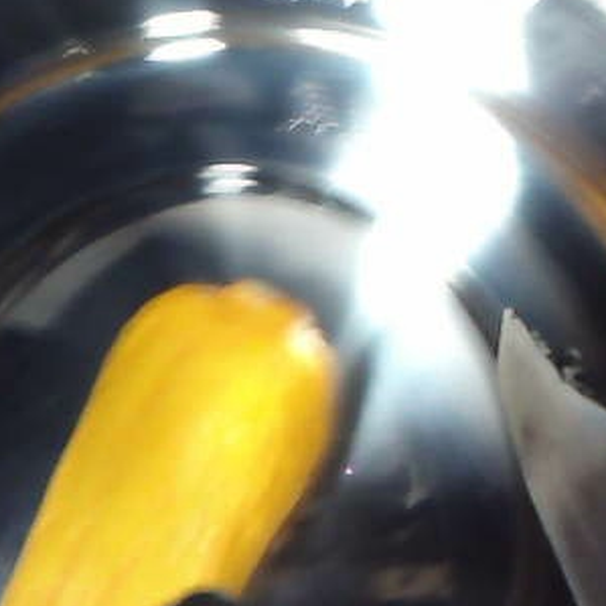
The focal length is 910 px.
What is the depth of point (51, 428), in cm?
20.3
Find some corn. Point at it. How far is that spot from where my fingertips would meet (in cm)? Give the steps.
Where the fingertips would meet: at (191, 358), depth ≈ 13.4 cm
Corn: at (177, 479), depth ≈ 15.2 cm
Ahead = object depth − fingertip depth = 15.2 − 13.4 = 1.8 cm
Right of the fingertips ≈ -0.2 cm
Down from the fingertips ≈ 2.4 cm
Straight-line distance = √(ahead² + right² + down²) = √(1.8² + (-0.2)² + 2.4²) = 3.0 cm
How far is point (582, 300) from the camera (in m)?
0.17
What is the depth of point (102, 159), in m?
0.21
